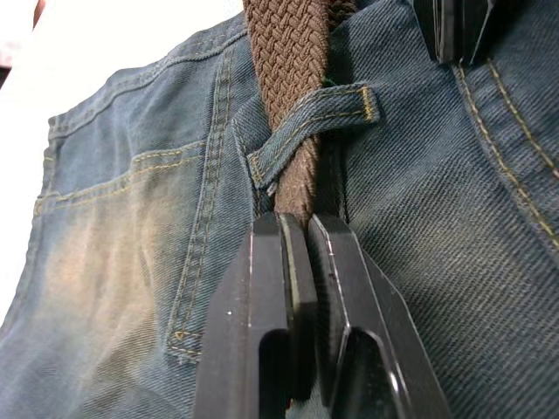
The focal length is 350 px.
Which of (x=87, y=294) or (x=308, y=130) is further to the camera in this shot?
(x=87, y=294)

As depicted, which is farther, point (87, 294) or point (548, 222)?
point (87, 294)

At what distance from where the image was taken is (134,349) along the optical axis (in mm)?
149

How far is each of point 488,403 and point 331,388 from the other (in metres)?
0.038

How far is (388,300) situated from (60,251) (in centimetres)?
26.8

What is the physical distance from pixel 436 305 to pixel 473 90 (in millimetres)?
58

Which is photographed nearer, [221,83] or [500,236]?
[500,236]

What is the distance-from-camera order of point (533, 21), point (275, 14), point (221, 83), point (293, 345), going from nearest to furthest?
1. point (293, 345)
2. point (533, 21)
3. point (275, 14)
4. point (221, 83)

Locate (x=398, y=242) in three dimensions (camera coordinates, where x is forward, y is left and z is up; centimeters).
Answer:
(9.5, -3.3, -0.9)

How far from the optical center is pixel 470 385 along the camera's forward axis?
0.250 ft

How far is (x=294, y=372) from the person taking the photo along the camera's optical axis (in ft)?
0.212

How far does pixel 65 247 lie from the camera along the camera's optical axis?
25.3 cm

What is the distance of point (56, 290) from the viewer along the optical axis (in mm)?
242

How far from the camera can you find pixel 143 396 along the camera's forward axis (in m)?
0.135

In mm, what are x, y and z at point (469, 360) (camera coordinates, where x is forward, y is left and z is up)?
(78, -44, -35)

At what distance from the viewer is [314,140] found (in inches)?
3.95

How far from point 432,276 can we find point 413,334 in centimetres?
3.3

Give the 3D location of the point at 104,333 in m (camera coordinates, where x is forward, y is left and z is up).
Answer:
(0.175, 0.089, -0.064)

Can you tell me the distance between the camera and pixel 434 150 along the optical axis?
0.094 meters

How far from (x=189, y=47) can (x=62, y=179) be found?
0.184 meters

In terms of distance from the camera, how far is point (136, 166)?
196mm

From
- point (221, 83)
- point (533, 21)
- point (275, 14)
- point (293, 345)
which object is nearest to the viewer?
point (293, 345)

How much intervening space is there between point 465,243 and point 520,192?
0.017 m
